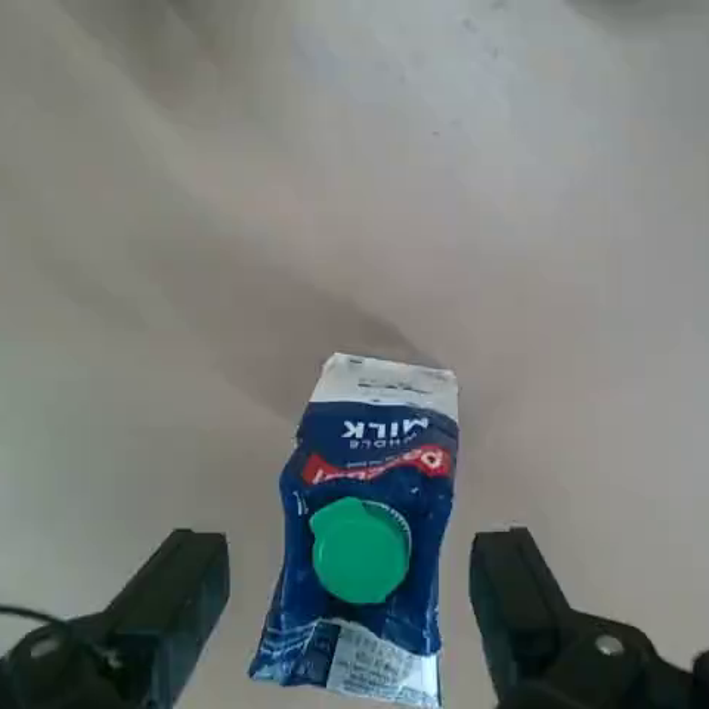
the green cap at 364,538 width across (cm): 3.1
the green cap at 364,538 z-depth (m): 0.184
